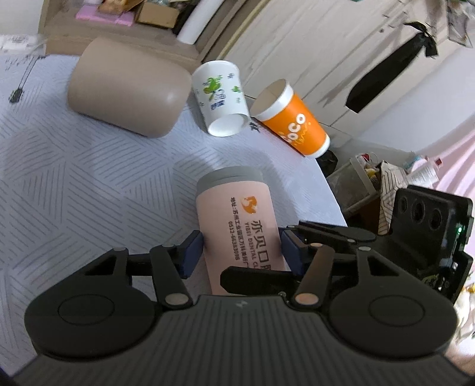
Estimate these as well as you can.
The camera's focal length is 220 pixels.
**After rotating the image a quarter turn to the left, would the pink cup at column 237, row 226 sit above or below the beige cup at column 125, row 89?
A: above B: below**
A

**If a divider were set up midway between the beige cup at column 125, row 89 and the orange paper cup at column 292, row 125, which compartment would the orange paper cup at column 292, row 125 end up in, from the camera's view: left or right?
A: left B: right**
B

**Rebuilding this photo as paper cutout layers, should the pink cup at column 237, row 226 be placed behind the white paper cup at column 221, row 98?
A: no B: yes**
A

